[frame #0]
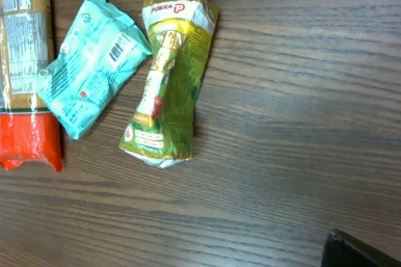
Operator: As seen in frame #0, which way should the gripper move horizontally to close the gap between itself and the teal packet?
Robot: left
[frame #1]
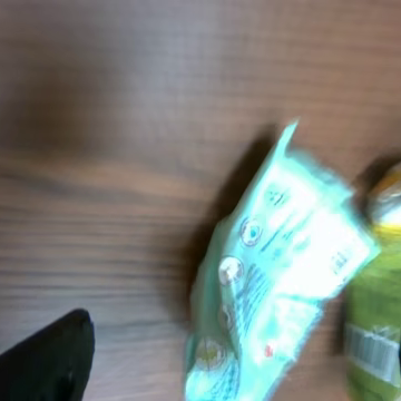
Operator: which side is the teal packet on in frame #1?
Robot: right
